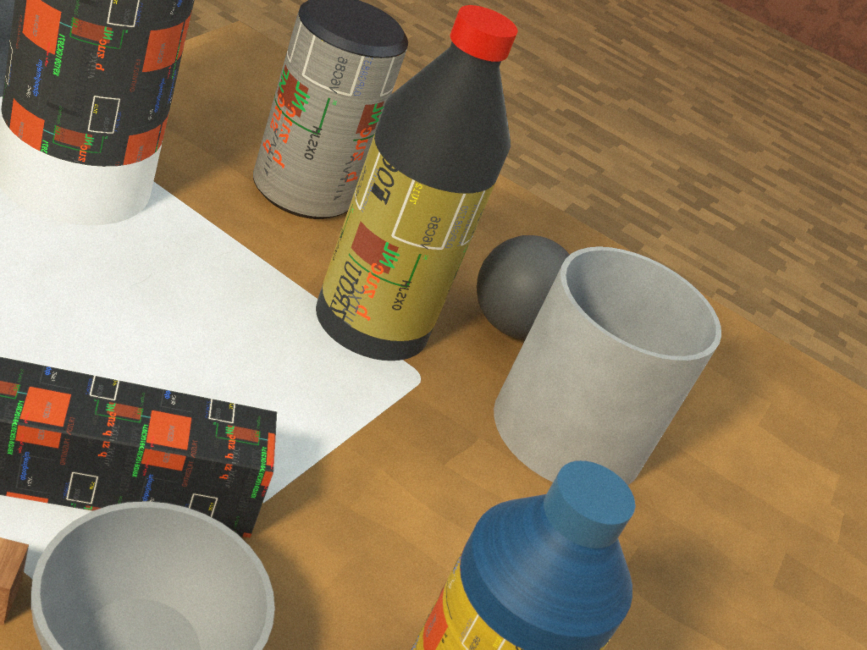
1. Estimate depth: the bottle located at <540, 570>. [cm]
42.9
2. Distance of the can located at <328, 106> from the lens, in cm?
69.5
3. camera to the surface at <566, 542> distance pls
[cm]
42.9
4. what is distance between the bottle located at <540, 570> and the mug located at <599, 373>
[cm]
17.9
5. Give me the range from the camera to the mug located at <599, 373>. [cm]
59.1
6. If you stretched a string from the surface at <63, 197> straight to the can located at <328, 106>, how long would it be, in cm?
15.6
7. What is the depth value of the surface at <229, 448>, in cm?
51.4
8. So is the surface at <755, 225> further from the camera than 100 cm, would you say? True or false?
true
